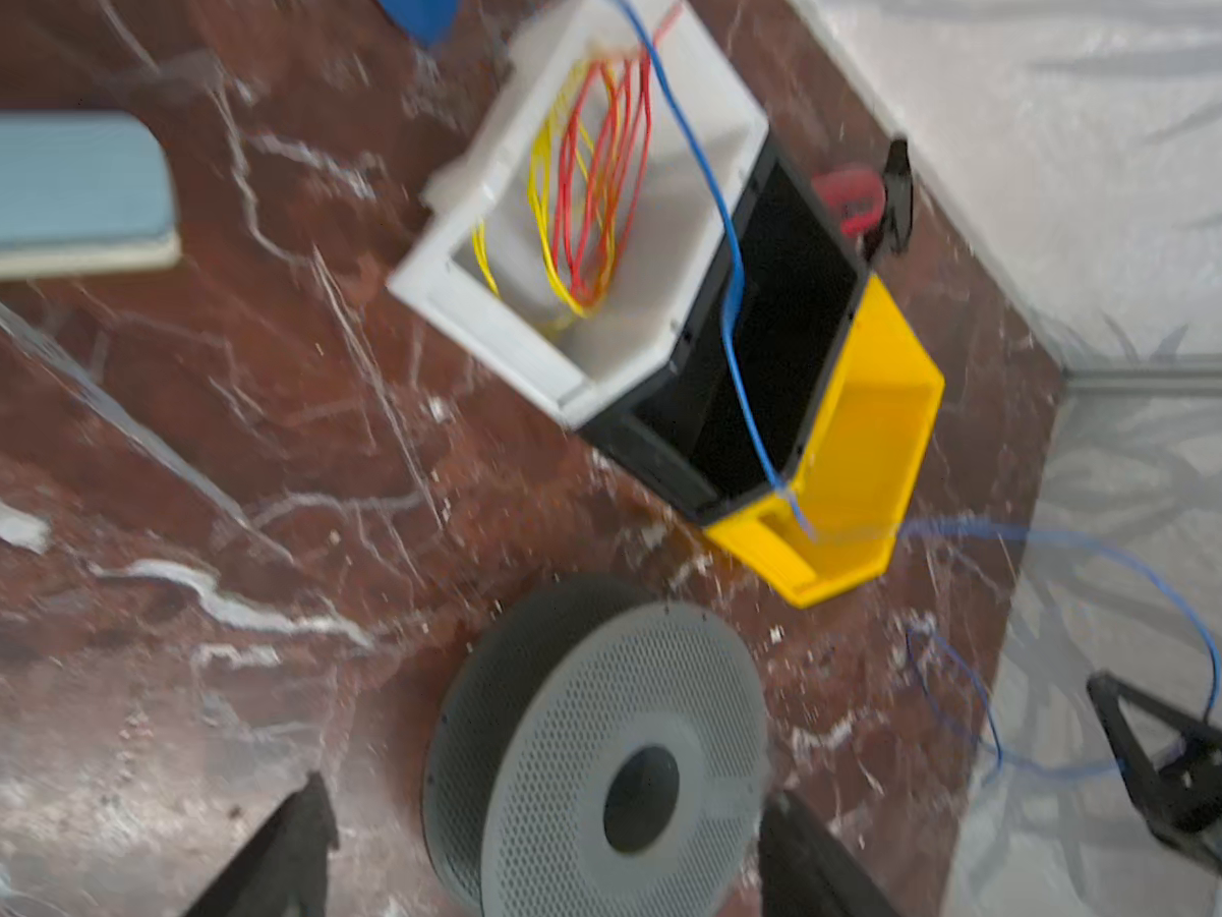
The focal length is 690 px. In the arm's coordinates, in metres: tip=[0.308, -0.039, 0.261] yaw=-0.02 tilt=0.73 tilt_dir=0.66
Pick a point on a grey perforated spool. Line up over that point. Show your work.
Grey perforated spool: at (597, 744)
Where the gripper would land: (209, 550)
Offset right in the picture ≈ 0.164 m
Offset up in the picture ≈ -0.100 m
Picture right, in the arm's axes = (cos(yaw), sin(yaw)) = (cos(-0.02), sin(-0.02)) = (1.000, -0.020)
Picture up, in the arm's axes = (-sin(yaw), cos(yaw)) = (0.020, 1.000)
Move = offset right * picture right + offset up * picture up = 0.164 * (1.000, -0.020) + (-0.100) * (0.020, 1.000) = (0.162, -0.103) m
Goal = tip + move = (0.308, -0.039) + (0.162, -0.103) = (0.470, -0.142) m
Distance to move = sqrt(0.162^2 + (-0.103)^2) = 0.192 m
Lined up to begin with (within 0.02 m)? 0.192 >= 0.02, so no
